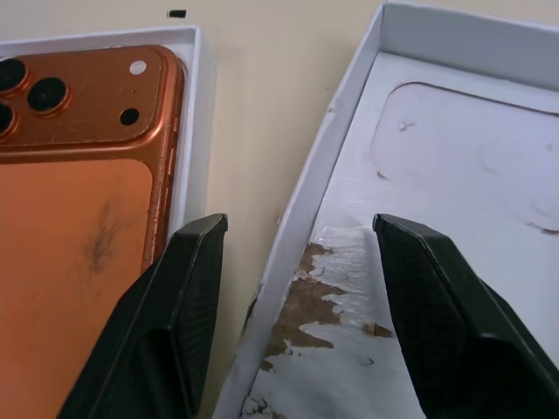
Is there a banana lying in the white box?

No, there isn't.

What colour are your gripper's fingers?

Your gripper's fingers are black.

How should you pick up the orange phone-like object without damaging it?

Grip it gently by its side edges and avoid pressing on the round black lenses.

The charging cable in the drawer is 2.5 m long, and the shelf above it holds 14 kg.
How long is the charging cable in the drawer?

2.5 m

Depth check: which is nearer the camera, pixel <387, 319> or pixel <447, 127>?

Pixel <387, 319>

I'd like the distance from the camera to the spot at <454, 201>. I need it in inches. Roughly is fine.

4 in

Give me the range from the camera to pixel <162, 72>. I need it in inches. Roughly is fine.

5 in

